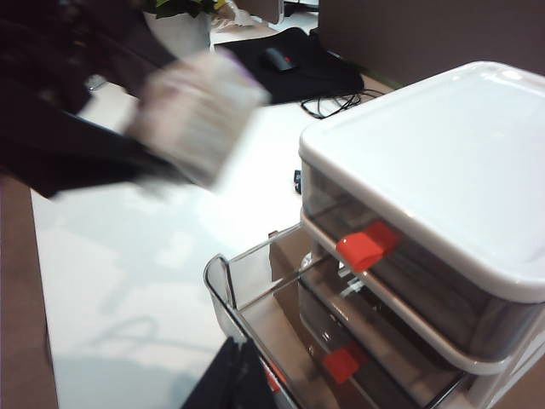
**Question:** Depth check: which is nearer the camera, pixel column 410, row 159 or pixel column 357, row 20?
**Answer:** Pixel column 410, row 159

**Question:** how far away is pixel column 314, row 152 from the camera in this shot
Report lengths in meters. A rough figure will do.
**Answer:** Around 0.19m

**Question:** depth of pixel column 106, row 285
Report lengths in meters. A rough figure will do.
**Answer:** Around 0.45m

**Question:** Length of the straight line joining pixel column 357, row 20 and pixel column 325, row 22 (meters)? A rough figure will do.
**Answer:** Around 0.12m

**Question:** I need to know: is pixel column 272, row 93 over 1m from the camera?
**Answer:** No

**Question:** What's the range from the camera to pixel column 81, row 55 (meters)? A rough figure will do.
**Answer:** Around 0.19m

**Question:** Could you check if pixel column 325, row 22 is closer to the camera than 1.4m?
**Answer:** Yes

